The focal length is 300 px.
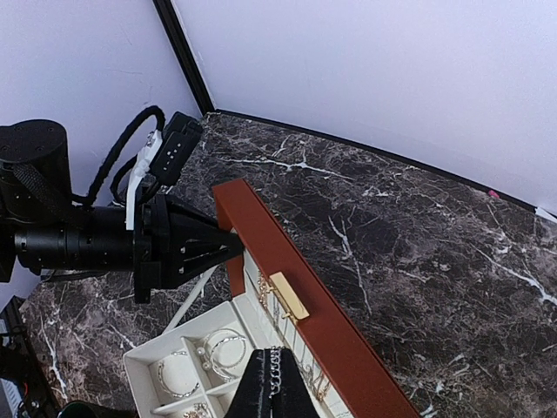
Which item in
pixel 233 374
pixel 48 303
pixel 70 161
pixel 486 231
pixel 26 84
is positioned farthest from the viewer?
pixel 70 161

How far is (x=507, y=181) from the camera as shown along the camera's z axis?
400mm

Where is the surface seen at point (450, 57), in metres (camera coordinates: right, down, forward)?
(0.259, -0.218, 0.337)

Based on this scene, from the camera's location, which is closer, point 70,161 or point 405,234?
point 405,234

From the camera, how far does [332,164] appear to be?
53.7cm

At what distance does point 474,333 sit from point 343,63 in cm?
46.3

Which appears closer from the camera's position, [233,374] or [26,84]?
[233,374]

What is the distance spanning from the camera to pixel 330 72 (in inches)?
19.56

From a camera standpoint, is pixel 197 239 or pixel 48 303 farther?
pixel 48 303

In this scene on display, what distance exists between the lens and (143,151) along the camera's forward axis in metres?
0.210

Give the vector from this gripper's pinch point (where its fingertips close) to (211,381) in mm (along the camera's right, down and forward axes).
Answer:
(-77, 173, 247)

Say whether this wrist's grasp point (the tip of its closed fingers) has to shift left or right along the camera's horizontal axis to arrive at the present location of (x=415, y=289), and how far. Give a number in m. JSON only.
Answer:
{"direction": "right", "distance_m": 0.193}

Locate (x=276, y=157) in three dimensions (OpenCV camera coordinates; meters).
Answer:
(0.012, -0.103, 0.584)

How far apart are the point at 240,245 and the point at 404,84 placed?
1.212 feet

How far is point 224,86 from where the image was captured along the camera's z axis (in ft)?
2.346

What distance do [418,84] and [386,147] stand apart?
156mm

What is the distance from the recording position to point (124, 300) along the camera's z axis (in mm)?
449

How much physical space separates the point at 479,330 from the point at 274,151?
47.9cm

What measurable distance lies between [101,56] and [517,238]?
2.836 ft

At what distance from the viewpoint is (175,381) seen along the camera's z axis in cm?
34.6

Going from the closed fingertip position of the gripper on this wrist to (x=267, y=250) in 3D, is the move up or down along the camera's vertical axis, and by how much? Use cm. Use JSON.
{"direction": "up", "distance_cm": 2.6}

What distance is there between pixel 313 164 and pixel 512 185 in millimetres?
372

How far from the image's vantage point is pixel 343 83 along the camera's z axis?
496 millimetres

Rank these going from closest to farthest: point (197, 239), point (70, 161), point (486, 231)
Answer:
point (197, 239), point (486, 231), point (70, 161)

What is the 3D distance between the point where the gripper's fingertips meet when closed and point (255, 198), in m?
0.145

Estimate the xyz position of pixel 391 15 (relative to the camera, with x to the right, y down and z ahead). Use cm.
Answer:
(17.6, -28.3, 34.6)

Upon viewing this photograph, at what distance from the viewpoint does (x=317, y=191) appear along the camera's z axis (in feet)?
1.652
